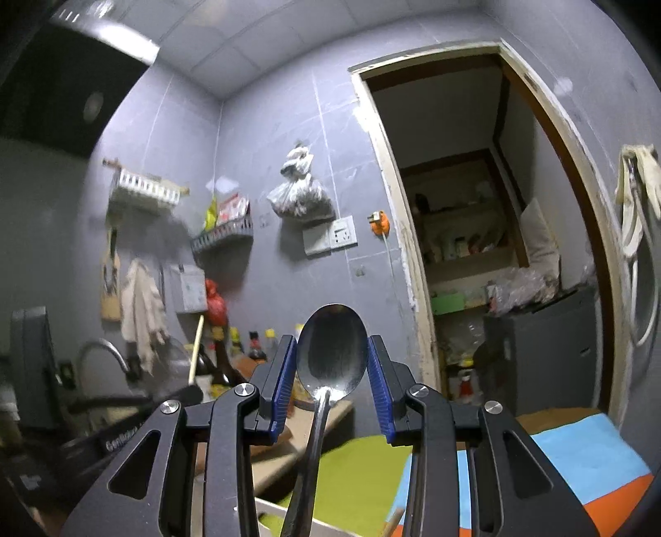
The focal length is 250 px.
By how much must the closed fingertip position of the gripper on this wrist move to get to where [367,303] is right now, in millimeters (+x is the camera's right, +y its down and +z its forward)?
(108, 40, 574)

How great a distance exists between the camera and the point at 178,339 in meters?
0.756

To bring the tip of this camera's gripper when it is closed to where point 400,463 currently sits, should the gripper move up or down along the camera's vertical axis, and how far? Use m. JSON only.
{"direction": "down", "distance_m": 0.249}

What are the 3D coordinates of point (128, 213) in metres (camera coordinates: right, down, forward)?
(-0.670, -0.209, 0.637)

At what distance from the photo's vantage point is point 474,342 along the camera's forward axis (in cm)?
157.9

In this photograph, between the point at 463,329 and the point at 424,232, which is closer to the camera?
the point at 463,329

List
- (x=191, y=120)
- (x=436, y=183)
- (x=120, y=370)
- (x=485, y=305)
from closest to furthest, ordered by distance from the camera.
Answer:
1. (x=120, y=370)
2. (x=191, y=120)
3. (x=485, y=305)
4. (x=436, y=183)

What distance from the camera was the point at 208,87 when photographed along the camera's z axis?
3.367 feet

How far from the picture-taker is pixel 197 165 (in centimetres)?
96.2

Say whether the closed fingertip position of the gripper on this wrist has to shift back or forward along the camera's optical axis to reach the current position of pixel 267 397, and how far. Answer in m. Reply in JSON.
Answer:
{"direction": "back", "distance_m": 0.054}

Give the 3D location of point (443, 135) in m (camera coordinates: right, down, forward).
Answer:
(0.856, -1.043, 1.531)

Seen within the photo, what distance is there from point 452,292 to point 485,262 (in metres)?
0.350

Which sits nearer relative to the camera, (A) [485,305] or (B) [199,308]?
(B) [199,308]

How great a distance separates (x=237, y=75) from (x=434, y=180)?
1.649 meters

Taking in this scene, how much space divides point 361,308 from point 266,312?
0.332m

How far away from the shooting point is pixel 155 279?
716 millimetres

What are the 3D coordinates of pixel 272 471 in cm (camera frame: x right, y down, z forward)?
(-9.6, 33.5, 33.4)

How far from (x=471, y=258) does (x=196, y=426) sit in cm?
201.1

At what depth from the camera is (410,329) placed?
2.138 feet

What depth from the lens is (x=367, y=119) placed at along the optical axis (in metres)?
0.757

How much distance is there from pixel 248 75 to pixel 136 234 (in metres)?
1.044

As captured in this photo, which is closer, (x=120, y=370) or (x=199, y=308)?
(x=120, y=370)

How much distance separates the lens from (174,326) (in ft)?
2.475

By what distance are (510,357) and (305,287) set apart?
90.0 centimetres

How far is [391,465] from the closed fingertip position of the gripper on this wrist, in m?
0.319

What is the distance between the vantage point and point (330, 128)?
809mm

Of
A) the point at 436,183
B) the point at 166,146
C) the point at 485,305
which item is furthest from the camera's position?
the point at 436,183
